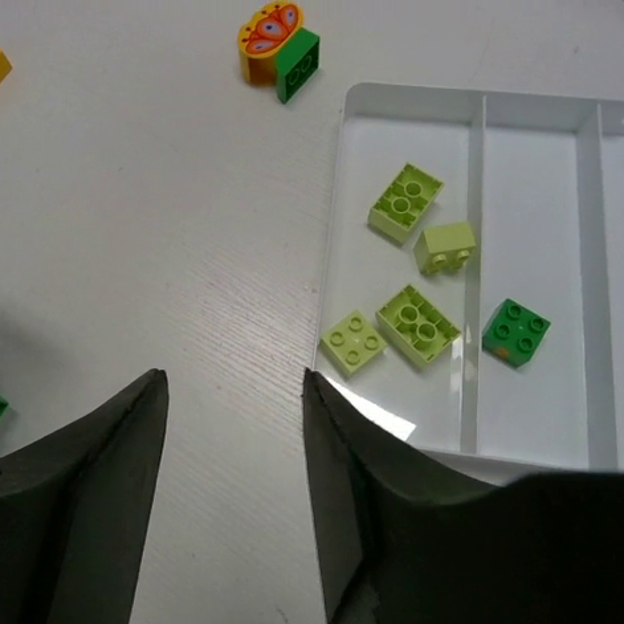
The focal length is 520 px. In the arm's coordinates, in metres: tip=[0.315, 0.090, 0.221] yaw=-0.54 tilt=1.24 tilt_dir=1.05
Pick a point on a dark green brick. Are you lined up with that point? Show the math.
Dark green brick: pixel (298, 58)
Spot straight below the gripper: (267, 458)
Gap right in the picture ≈ 0.027 m
Gap up in the picture ≈ 0.298 m
Picture right, in the arm's axes = (cos(yaw), sin(yaw)) = (cos(-0.54), sin(-0.54)) = (0.858, -0.514)
Picture up, in the arm's axes = (-sin(yaw), cos(yaw)) = (0.514, 0.858)
Move = gap right × picture right + gap up × picture up = 0.027 × (0.858, -0.514) + 0.298 × (0.514, 0.858) = (0.176, 0.242) m
Goal = tip + move = (0.315, 0.090) + (0.176, 0.242) = (0.491, 0.332) m
Distance to move = √(0.176² + 0.242²) = 0.299 m
Lined up (within 0.02 m)? 0.299 ≥ 0.02, so no
